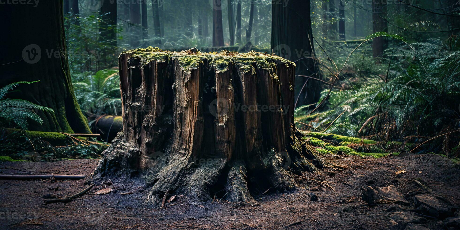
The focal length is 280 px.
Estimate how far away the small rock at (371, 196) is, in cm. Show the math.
Edge pixels: (361, 196), (380, 196)
Real size ≈ 18.9 cm
Size in pixels = 380 - 361 = 19 px
Depth = focal length × real size / size in pixels = 280 × 18.9 / 19 = 278.5 cm
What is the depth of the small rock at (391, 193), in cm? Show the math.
Edge pixels: (377, 189), (409, 203)
Real size ≈ 35.7 cm
Size in pixels = √((409 - 377)² + (203 - 189)²) = 35 px
Depth = focal length × real size / size in pixels = 280 × 35.7 / 35 = 285.6 cm
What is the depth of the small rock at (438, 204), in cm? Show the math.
Edge pixels: (414, 198), (456, 209)
Real size ≈ 37.9 cm
Size in pixels = √((456 - 414)² + (209 - 198)²) = 43 px
Depth = focal length × real size / size in pixels = 280 × 37.9 / 43 = 246.8 cm
